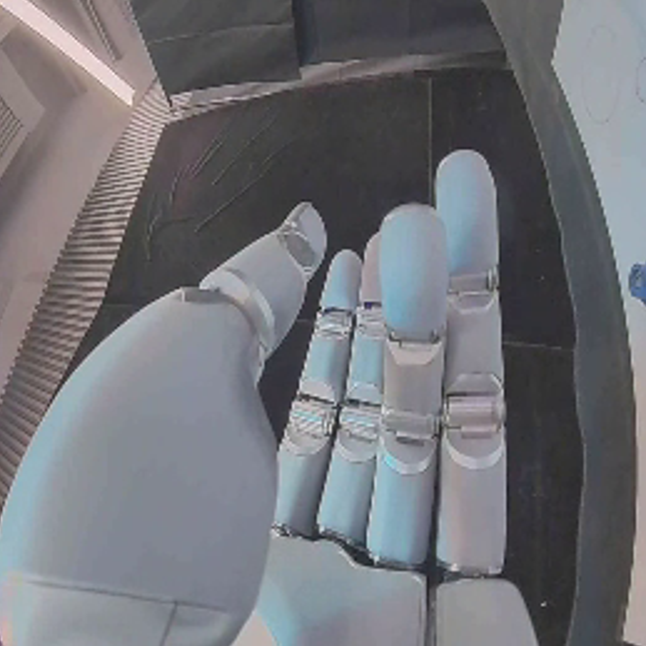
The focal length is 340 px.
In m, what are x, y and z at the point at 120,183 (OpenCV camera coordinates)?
(-0.857, -0.506, 1.251)

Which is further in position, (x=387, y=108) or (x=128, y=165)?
(x=128, y=165)

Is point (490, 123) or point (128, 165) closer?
point (490, 123)

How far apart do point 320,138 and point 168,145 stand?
27.11 inches

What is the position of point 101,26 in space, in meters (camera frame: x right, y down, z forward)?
(-1.581, -1.884, 1.848)

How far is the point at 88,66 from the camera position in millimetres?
1232

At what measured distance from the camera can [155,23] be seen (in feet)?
3.153

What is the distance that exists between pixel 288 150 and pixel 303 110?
0.561 ft

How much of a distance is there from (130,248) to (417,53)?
1.151 metres

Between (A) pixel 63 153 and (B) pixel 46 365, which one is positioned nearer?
(B) pixel 46 365

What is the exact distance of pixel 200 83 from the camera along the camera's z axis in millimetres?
1185

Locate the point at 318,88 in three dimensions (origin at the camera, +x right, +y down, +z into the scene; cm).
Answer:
(0.6, -68.6, 114.7)

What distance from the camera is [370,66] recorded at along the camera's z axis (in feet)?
3.714

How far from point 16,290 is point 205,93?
44.99 inches

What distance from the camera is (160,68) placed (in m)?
1.115

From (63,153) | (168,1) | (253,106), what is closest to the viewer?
(168,1)

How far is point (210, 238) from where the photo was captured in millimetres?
970

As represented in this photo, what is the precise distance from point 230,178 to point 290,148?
21.3cm

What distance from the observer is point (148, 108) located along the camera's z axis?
1.495 meters

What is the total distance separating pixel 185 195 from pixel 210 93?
0.545m

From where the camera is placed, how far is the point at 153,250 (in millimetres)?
1011

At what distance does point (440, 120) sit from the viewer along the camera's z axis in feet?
3.134

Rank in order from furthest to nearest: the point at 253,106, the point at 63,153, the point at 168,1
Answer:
the point at 63,153
the point at 253,106
the point at 168,1
